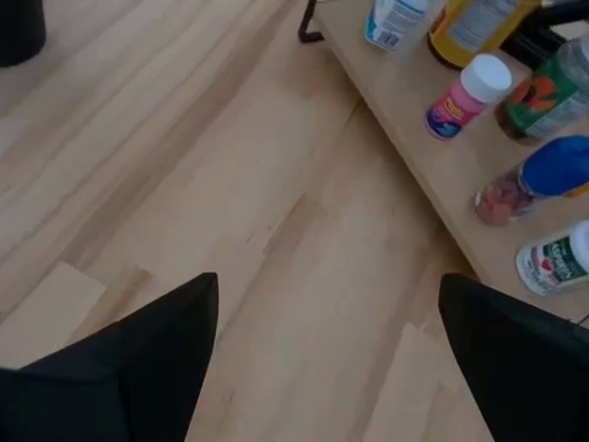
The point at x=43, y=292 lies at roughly 293 millimetres from the camera.
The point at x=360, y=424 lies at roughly 315 millimetres from the camera.
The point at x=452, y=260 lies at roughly 399 millimetres from the camera.
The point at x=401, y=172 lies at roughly 426 millimetres from the camera.
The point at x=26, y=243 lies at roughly 303 millimetres from the camera.
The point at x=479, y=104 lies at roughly 346 millimetres from the camera.
